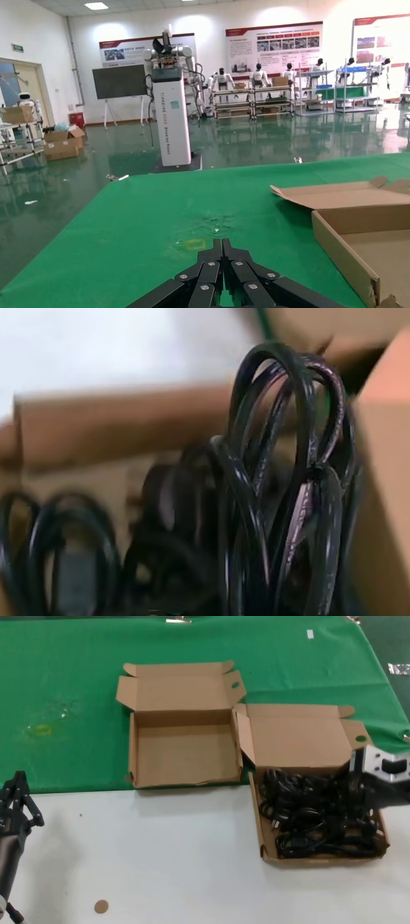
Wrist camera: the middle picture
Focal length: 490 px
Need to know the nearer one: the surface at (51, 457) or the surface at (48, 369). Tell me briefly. The surface at (51, 457) is closer.
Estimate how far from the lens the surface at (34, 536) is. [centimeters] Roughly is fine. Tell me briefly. Roughly 25 cm.
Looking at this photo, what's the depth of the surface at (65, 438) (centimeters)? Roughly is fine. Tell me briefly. The surface at (65, 438) sits about 26 cm away.
